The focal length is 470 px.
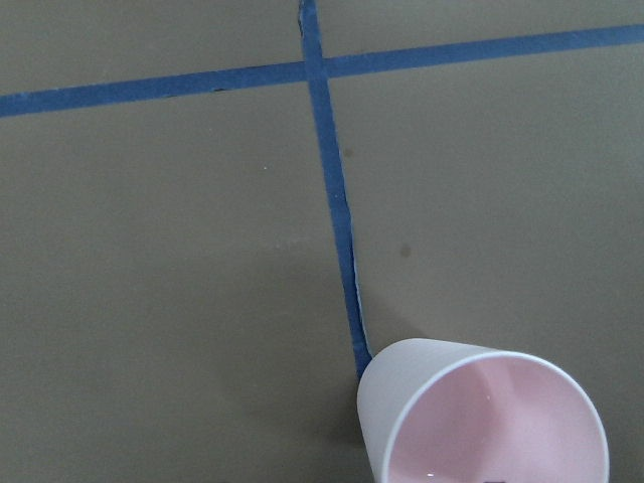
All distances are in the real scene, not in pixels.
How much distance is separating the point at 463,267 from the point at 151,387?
0.536 ft

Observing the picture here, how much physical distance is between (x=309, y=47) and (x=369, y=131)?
0.051 m

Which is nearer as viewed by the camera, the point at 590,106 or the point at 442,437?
the point at 442,437

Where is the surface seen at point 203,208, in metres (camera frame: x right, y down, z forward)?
(-0.057, -0.017, 0.224)

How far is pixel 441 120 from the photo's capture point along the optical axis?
0.788 feet

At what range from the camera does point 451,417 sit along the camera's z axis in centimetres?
23.0

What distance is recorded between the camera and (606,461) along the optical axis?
0.169m

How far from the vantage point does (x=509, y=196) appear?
244 millimetres

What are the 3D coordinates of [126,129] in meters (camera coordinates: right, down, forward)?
(-0.092, -0.054, 0.220)

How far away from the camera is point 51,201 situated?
0.704 feet

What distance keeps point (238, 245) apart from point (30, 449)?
0.131 meters

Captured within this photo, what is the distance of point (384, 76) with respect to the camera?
237 millimetres

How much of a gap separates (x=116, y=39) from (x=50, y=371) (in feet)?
0.515

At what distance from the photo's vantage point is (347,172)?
0.233 m

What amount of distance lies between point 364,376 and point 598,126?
0.183 m

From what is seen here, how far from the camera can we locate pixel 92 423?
0.705ft

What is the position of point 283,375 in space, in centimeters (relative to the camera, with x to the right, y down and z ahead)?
(-1.9, 6.4, 22.7)

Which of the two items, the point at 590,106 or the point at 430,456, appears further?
the point at 590,106

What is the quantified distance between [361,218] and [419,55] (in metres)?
0.089

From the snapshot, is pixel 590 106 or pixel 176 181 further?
pixel 590 106

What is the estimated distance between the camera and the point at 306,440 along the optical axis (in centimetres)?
22.7
